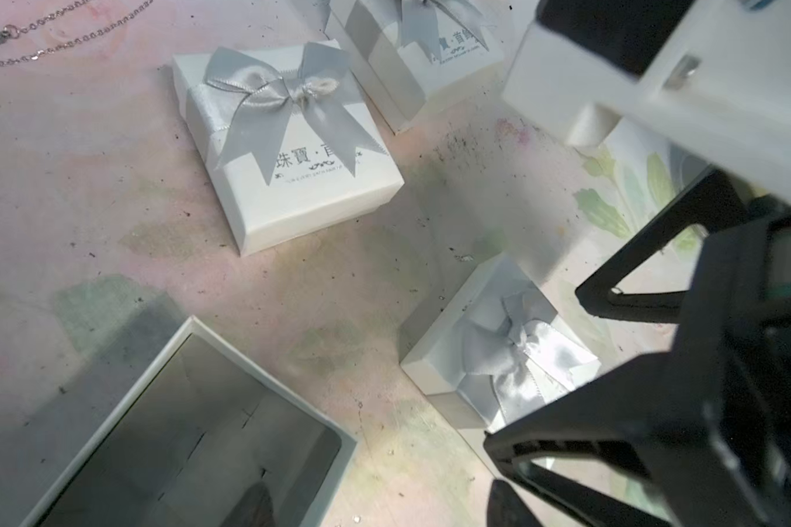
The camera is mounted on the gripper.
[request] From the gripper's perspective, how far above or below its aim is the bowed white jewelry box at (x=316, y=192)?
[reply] up 42 millimetres
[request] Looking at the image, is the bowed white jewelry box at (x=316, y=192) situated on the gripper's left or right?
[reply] left
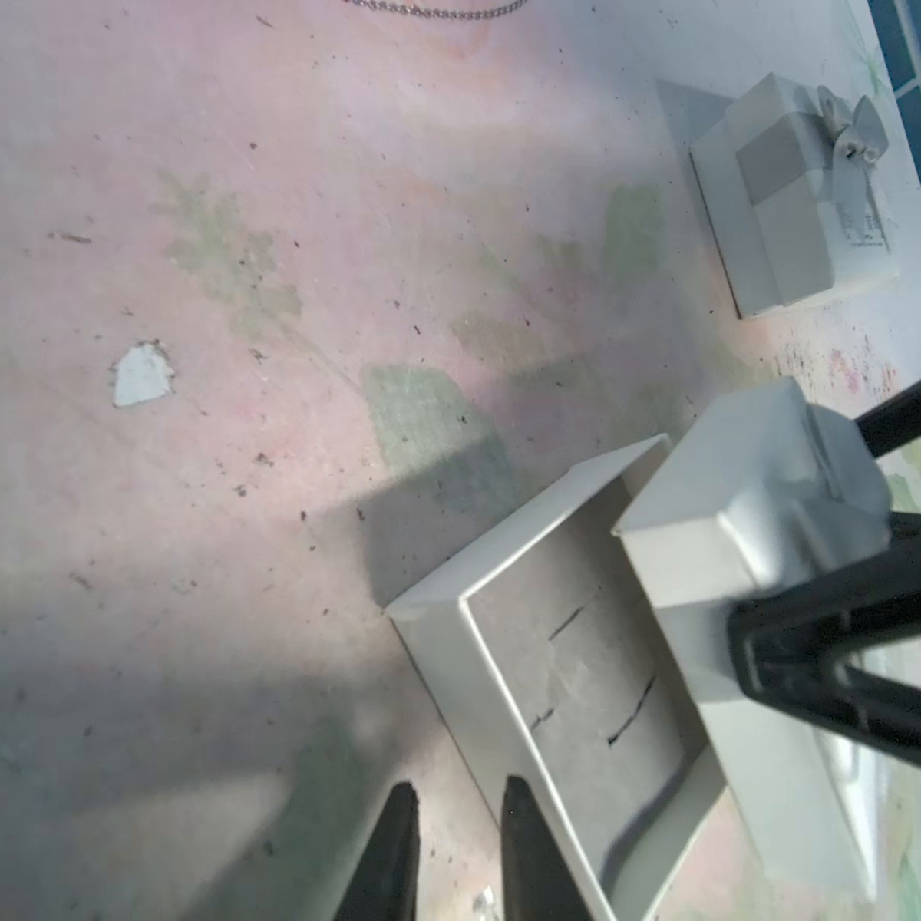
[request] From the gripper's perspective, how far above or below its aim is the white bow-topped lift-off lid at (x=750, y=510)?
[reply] up 47 millimetres
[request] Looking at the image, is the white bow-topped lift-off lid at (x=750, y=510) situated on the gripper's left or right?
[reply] right
